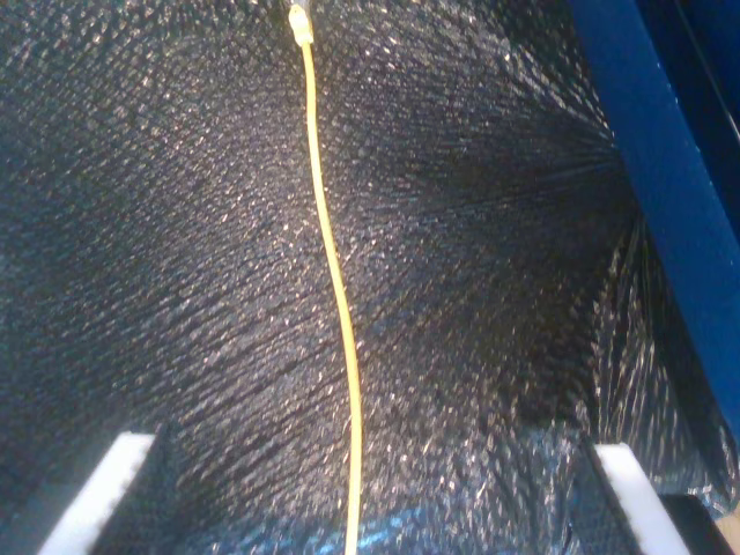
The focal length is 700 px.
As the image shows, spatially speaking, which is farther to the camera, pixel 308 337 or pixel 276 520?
pixel 308 337

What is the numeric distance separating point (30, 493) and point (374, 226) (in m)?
0.245

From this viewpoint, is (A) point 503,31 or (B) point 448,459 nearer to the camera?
(B) point 448,459

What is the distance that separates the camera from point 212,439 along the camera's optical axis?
39.0 cm

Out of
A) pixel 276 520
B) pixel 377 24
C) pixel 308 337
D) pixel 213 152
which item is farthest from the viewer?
pixel 377 24

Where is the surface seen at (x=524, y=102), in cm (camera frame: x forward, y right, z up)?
(49.4, 10.2, 12.0)

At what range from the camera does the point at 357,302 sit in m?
0.429

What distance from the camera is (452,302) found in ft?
1.421

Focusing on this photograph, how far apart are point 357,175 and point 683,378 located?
0.236 meters

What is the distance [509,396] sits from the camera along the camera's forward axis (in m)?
0.407

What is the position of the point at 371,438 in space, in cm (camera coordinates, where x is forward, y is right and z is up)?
(39.5, -0.4, -9.2)

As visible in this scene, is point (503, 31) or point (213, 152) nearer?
point (213, 152)

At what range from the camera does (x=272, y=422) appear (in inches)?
15.59

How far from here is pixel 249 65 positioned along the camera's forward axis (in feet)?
1.584

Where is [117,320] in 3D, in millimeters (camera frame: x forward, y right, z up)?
(413, -152, -27)

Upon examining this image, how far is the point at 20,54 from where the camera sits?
468mm

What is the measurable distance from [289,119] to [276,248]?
0.307 ft

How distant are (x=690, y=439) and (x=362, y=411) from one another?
0.620 feet

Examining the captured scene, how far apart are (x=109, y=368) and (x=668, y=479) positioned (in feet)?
1.055

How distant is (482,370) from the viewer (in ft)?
1.356

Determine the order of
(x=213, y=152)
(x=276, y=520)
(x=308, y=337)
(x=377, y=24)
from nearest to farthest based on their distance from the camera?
(x=276, y=520) → (x=308, y=337) → (x=213, y=152) → (x=377, y=24)

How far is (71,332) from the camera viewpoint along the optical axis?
16.13 inches
